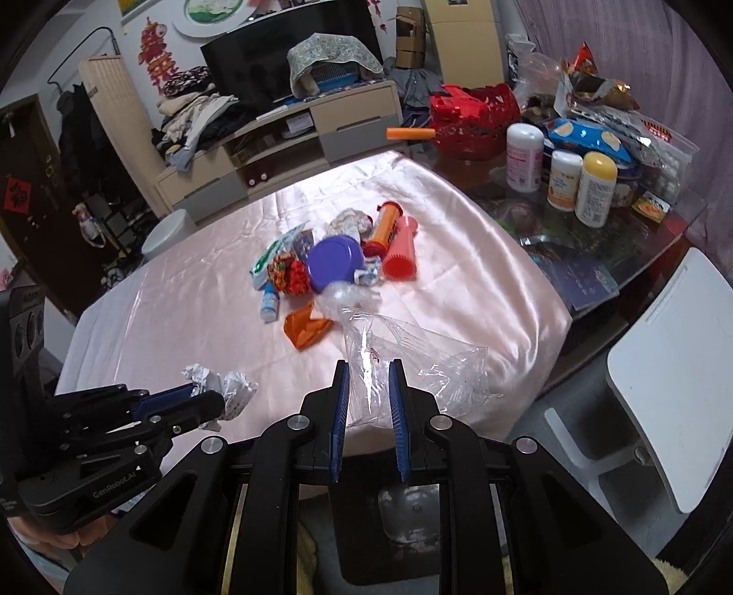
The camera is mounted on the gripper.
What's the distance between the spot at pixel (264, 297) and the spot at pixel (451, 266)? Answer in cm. 22.4 centimeters.
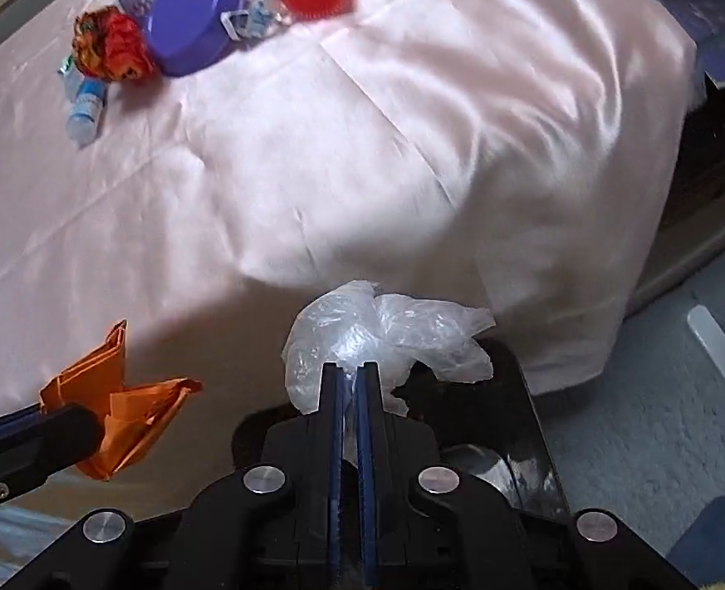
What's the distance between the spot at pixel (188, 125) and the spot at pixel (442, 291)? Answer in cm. 15.3 centimeters.
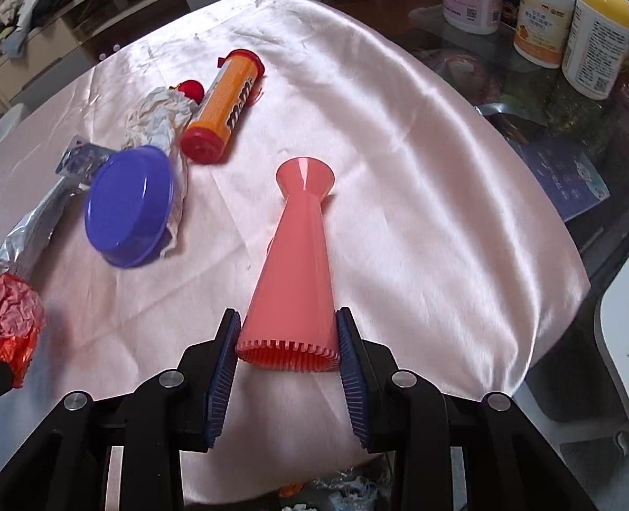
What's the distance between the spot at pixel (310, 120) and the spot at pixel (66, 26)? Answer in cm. 145.6 centimeters.
